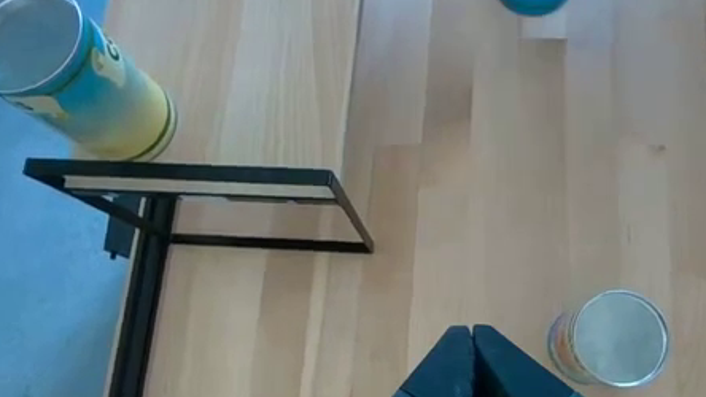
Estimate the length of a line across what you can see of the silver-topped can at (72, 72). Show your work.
Physical span ≈ 6.0 cm
Endpoints: (44, 119), (99, 28)
Span in pixels = sqrt((99 - 44)^2 + (119 - 28)^2) = 106 px
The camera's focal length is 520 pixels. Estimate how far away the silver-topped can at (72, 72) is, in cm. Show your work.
Distance = focal length * physical span / span in pixels = 520 * 6.0 / 106 = 29.4 cm
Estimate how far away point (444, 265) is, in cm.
48.2
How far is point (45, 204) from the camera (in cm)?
146.8
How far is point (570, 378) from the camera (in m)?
0.45
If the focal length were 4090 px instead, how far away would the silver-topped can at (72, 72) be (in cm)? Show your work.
Distance = focal length * physical span / span in pixels = 4090 * 6.0 / 106 = 231.5 cm
